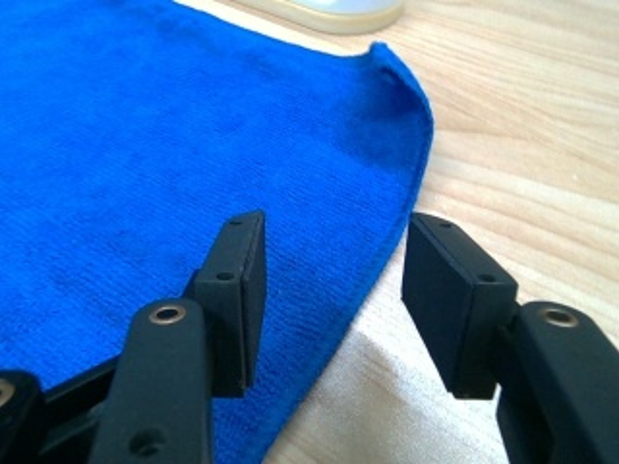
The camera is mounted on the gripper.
camera to the surface at (236, 165) distance pls
=> Approximately 163 millimetres.
How far is the surface at (430, 192) from me, looking through this camera?
=> About 158 millimetres.
Which sits further from the lens, the surface at (242, 57) or the cloth at pixel (86, 145)?
=> The surface at (242, 57), by depth.
Depth to the surface at (142, 321), please.
=> 66 millimetres.
Estimate the distance from the camera to the surface at (211, 231).
=> The camera is 147 millimetres from the surface at (211, 231).
